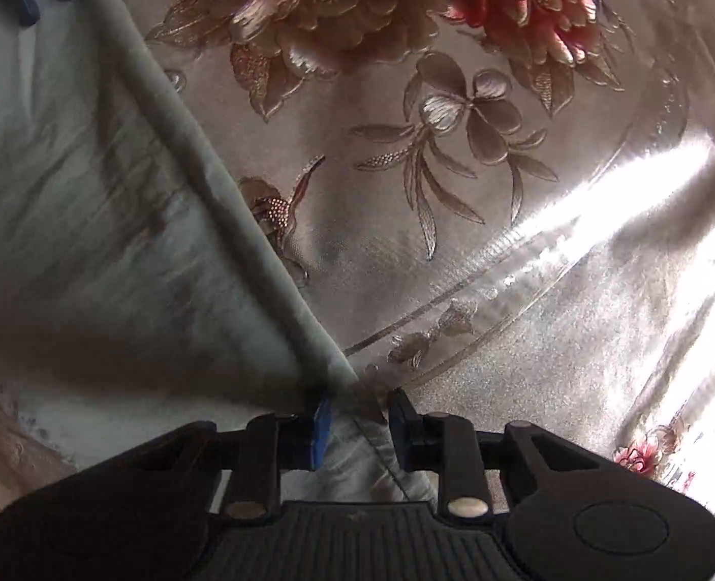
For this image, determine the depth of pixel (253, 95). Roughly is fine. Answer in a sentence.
The camera sees pixel (253, 95) at a depth of 12 cm.

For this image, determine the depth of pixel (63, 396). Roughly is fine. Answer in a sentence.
The camera sees pixel (63, 396) at a depth of 12 cm.

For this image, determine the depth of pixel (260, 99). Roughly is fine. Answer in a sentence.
The camera sees pixel (260, 99) at a depth of 12 cm.

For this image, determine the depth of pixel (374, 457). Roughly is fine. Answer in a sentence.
The camera sees pixel (374, 457) at a depth of 14 cm.

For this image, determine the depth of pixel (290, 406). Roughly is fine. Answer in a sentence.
The camera sees pixel (290, 406) at a depth of 13 cm.

